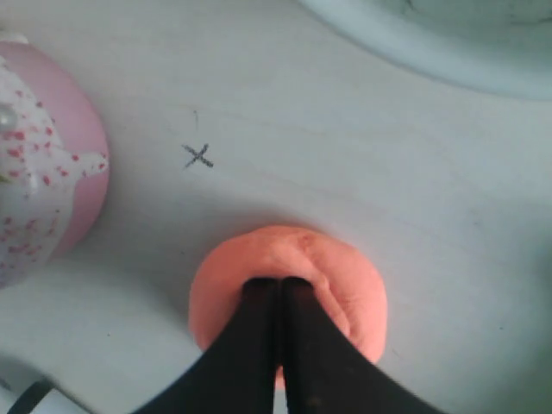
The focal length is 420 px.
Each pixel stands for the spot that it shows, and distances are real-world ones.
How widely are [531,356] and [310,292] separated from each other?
0.231ft

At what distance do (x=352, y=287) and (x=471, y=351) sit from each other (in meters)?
0.046

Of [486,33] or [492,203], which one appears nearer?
[486,33]

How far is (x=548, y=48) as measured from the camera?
2.83 inches

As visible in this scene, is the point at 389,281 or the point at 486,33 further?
the point at 389,281

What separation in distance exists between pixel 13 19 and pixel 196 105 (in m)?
0.056

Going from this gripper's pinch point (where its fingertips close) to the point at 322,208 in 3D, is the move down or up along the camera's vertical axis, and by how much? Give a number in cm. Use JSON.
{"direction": "up", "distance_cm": 2.8}

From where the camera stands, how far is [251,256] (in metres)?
0.110

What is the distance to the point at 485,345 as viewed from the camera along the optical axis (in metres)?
0.123

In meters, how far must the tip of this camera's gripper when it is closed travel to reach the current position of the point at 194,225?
0.035

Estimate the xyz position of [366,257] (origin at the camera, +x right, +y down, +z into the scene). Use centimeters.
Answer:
(2.6, 1.9, 12.2)

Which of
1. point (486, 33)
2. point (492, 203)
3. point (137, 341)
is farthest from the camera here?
point (137, 341)

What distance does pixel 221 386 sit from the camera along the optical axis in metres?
0.067

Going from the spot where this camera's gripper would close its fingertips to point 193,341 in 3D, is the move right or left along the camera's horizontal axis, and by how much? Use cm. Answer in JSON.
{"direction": "left", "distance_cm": 2.7}

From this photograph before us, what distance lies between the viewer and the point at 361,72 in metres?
0.111

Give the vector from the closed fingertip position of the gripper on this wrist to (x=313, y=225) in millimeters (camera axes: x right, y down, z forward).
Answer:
(10, -23, 1)

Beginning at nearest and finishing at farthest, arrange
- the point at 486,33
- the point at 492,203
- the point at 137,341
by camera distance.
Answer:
1. the point at 486,33
2. the point at 492,203
3. the point at 137,341

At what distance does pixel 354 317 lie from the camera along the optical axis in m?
0.106

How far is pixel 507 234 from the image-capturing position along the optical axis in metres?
0.116

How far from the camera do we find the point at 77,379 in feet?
0.459

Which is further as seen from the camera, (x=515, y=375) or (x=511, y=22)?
(x=515, y=375)

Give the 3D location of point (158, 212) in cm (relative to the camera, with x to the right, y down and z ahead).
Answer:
(-3.4, 0.7, 12.5)

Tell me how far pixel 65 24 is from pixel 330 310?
0.340 ft

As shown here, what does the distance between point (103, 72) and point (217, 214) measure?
1.98 inches

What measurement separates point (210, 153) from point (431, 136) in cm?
6.0

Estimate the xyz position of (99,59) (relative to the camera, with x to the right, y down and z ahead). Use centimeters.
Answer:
(-4.8, -3.6, 11.8)

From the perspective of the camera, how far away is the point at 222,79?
115mm
